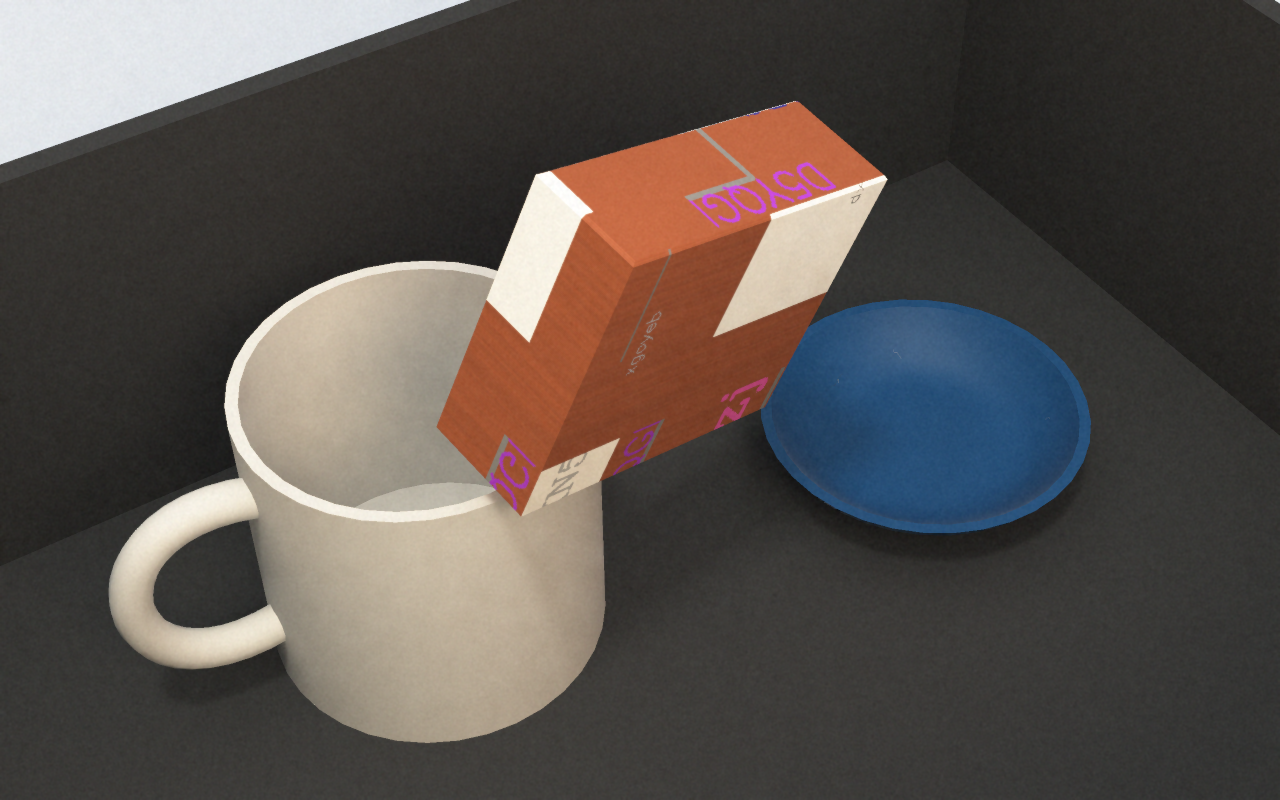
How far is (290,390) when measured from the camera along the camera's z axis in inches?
19.12

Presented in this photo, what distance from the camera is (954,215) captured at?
62.2 centimetres

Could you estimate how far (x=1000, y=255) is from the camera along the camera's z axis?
60.8 centimetres

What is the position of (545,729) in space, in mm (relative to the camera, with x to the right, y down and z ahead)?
(-23, 81, 484)

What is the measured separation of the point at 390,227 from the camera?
52.5cm

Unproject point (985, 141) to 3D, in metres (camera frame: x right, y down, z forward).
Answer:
(0.109, -0.081, 0.620)

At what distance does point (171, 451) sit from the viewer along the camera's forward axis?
1.744ft

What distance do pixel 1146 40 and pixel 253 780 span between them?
306 millimetres

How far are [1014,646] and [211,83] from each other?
0.35 meters

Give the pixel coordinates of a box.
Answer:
[653, 299]

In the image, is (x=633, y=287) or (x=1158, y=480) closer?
(x=633, y=287)

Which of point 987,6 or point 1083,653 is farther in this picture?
point 987,6

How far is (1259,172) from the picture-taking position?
51.8 centimetres

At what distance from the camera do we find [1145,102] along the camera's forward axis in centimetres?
54.7

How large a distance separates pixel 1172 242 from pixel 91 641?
0.32m

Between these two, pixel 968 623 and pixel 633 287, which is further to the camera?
pixel 968 623

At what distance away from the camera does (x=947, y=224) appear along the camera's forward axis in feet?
2.03

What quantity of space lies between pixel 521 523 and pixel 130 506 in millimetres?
149
